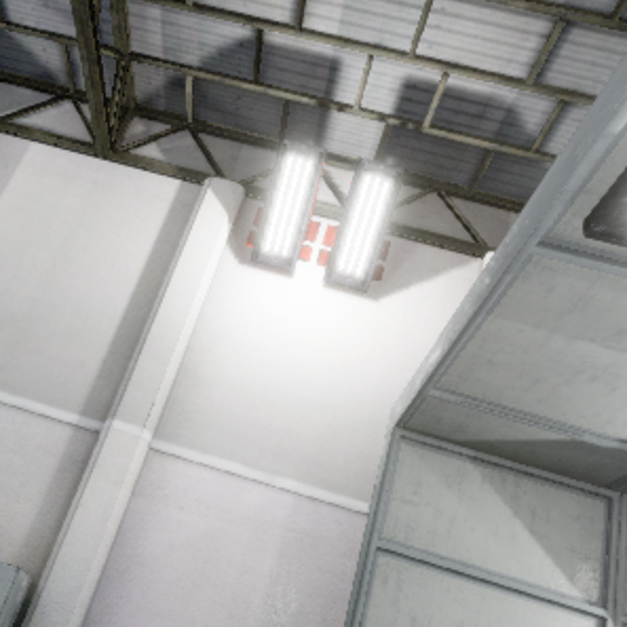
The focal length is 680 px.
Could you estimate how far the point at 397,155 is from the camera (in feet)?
33.7

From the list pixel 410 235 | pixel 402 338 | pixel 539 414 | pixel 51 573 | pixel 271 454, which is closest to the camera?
pixel 539 414

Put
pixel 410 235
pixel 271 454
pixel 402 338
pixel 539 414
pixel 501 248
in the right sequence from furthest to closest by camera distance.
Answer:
1. pixel 410 235
2. pixel 402 338
3. pixel 271 454
4. pixel 539 414
5. pixel 501 248

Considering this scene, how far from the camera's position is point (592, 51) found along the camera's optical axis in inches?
335

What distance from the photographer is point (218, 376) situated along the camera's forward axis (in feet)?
27.2

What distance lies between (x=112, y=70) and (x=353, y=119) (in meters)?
3.58

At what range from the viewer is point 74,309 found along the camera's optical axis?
8.47 m

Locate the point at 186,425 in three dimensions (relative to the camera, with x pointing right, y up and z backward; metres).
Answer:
(-1.55, -1.36, -7.89)

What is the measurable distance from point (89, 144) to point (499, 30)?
5.58 meters

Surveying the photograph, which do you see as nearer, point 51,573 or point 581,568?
point 581,568

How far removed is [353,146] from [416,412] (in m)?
5.45

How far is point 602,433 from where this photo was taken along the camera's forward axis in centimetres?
550

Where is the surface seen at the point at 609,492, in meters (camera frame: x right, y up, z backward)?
(2.50, -1.59, -6.12)

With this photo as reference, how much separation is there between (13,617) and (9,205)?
5561mm

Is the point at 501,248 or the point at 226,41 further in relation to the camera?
the point at 226,41

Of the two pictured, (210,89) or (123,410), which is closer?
(123,410)

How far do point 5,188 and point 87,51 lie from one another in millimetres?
2337

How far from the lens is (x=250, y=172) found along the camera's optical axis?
1018 centimetres

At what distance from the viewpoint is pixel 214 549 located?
7.17 metres

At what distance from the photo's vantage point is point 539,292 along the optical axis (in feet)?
14.1

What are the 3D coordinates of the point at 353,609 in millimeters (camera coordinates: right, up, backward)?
(303, -2378, -5275)

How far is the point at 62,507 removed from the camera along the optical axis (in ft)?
23.3

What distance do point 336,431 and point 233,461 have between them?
131 cm
